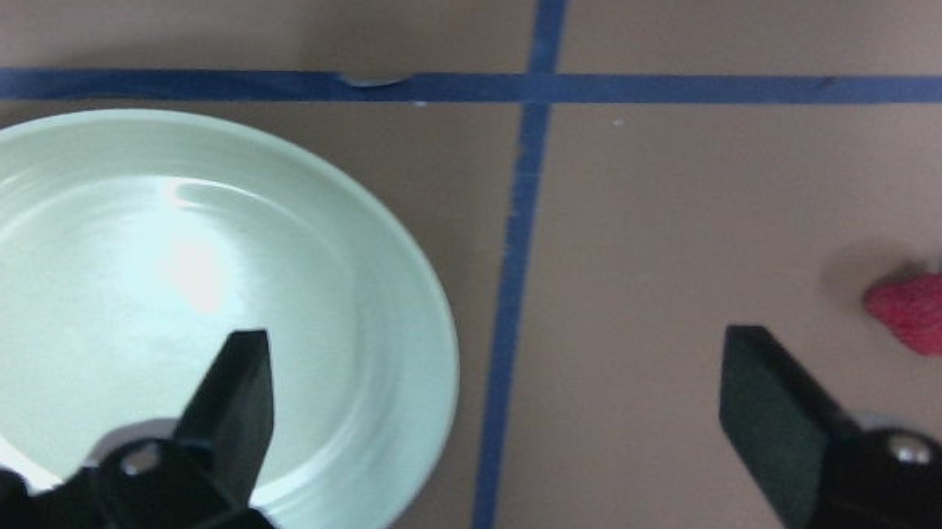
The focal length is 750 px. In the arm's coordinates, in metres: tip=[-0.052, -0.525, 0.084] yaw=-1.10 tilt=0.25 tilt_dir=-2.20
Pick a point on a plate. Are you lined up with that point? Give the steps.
Plate: pixel (94, 246)
Where the gripper would land: (451, 177)
Offset right in the image ≈ -0.108 m
Offset up in the image ≈ -0.010 m
Image right, in the arm's axes = (cos(yaw), sin(yaw)) = (cos(-1.10), sin(-1.10)) = (0.454, -0.891)
Image up, in the arm's axes = (-sin(yaw), cos(yaw)) = (0.891, 0.454)
Move = offset right × image right + offset up × image up = -0.108 × (0.454, -0.891) + (-0.010) × (0.891, 0.454) = (-0.058, 0.092) m
Goal = tip + move = (-0.052, -0.525) + (-0.058, 0.092) = (-0.110, -0.433) m
Length of the move = √((-0.058)² + 0.092²) = 0.109 m
Lined up (within 0.02 m)? 0.109 ≥ 0.02, so no
